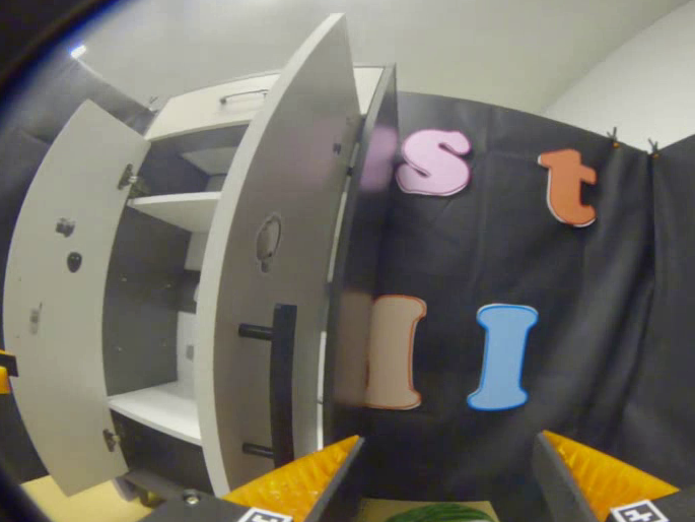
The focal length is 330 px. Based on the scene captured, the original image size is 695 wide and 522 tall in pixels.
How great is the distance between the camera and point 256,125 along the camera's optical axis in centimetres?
21.5

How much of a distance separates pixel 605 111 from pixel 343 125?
1.55 m

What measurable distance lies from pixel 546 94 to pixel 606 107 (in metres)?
0.75

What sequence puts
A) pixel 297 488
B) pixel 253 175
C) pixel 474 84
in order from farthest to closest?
1. pixel 474 84
2. pixel 253 175
3. pixel 297 488

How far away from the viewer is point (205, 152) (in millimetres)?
699

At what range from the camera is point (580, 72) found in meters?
1.36

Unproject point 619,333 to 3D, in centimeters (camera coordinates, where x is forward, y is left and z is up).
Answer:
(65.1, -74.6, -21.3)

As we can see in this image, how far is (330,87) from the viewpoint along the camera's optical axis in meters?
0.32

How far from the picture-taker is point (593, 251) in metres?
0.72

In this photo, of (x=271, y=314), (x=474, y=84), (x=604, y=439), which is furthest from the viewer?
(x=474, y=84)

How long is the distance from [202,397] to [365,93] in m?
0.55

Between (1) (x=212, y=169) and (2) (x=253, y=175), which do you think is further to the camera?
(1) (x=212, y=169)

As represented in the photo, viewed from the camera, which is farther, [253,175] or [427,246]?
[427,246]

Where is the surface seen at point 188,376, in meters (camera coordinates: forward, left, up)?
(0.780, 0.465, -0.324)

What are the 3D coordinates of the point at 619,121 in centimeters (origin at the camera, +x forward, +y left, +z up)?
(97.0, -112.3, 80.1)

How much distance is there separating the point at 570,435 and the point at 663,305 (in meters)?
0.52

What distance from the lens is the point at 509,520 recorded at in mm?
581

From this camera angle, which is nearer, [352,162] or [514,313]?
[352,162]

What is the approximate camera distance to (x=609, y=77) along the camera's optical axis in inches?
42.52

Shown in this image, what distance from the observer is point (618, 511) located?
37 mm

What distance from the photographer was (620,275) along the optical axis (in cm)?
67.3

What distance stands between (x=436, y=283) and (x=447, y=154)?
1.317 ft

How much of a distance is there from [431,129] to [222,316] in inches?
33.48
